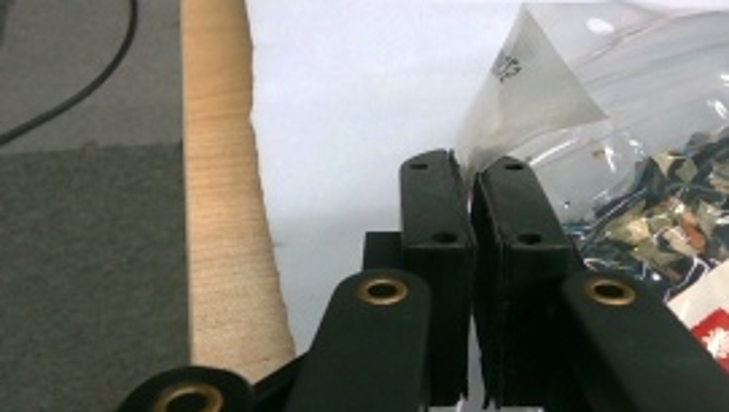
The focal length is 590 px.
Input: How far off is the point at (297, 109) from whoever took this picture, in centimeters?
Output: Approximately 15.4 cm
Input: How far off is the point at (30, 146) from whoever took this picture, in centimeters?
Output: Approximately 103.2 cm
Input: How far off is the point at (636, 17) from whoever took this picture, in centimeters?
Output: Approximately 18.5 cm
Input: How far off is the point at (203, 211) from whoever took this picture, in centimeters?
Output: Approximately 15.9 cm
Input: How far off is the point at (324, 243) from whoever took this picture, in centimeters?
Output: Approximately 13.2 cm
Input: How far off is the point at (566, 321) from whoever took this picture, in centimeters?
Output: Approximately 7.5 cm
